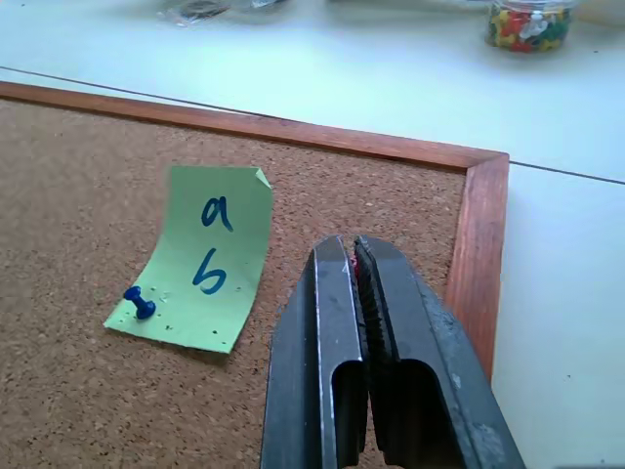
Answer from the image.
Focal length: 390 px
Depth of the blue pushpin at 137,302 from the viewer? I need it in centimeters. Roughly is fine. 14
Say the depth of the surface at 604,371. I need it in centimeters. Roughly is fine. 12
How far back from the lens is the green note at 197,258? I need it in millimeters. 155
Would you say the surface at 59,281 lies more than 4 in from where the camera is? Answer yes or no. yes
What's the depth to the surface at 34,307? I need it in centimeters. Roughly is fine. 15
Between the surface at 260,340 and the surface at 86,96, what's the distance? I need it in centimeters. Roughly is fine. 23
